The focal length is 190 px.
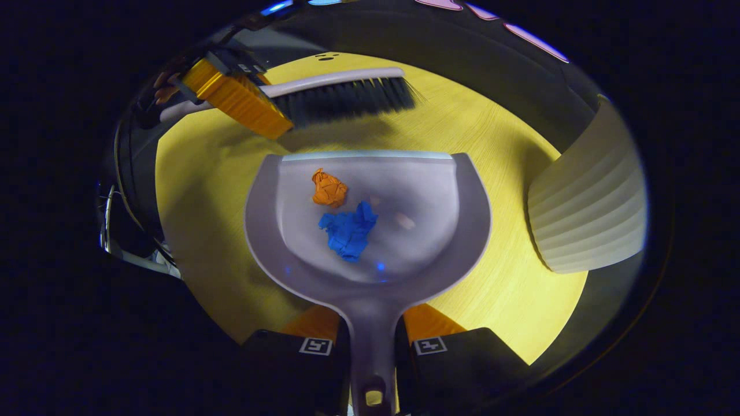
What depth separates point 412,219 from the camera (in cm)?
16.3

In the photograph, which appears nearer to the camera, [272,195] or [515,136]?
[272,195]

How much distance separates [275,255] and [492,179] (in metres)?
0.247

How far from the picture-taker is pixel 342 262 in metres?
0.153

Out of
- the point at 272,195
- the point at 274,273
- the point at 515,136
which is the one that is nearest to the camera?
the point at 274,273

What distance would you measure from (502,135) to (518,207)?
151 millimetres

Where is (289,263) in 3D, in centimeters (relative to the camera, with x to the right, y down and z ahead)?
(-6.8, 4.9, 14.0)

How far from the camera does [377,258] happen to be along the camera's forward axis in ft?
0.504

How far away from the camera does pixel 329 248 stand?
0.513 ft

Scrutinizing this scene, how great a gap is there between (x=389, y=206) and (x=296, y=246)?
9.4 cm

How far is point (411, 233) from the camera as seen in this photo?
0.522 ft

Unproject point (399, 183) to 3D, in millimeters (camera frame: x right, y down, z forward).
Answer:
(26, -31, 170)

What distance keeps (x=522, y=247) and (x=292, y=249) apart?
245mm

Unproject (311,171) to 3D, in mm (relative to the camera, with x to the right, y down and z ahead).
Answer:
(-59, -46, 172)

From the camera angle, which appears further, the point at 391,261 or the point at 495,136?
the point at 495,136

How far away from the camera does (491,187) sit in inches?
7.23

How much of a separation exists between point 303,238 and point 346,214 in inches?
1.86

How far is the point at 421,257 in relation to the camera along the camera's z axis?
0.152 metres

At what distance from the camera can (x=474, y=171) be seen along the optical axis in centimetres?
14.7

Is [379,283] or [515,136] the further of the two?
[515,136]

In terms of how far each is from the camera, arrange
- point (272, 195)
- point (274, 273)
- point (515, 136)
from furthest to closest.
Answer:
point (515, 136) → point (272, 195) → point (274, 273)

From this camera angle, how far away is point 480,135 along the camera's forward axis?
0.706ft

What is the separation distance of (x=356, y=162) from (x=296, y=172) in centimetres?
6.2
